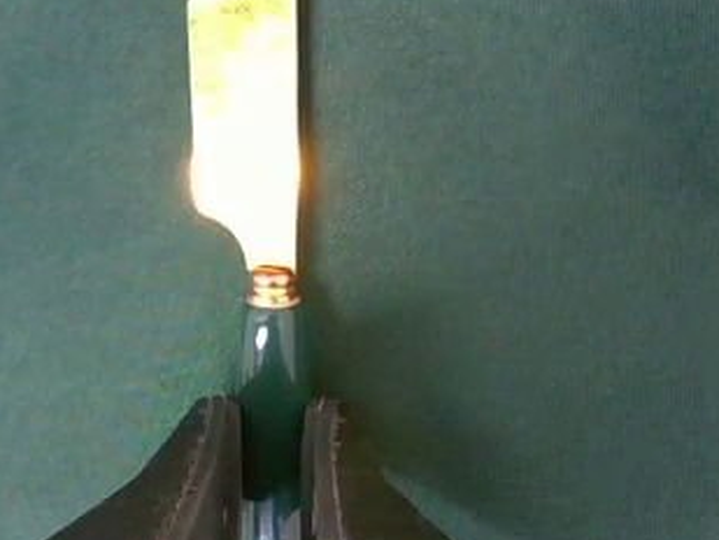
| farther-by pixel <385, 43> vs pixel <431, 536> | 46 millimetres |
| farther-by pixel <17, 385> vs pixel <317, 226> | 26 millimetres |
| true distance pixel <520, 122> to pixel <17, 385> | 107 millimetres |
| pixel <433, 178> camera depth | 143 millimetres |
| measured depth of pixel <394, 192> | 145 millimetres |
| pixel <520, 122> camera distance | 138 millimetres |
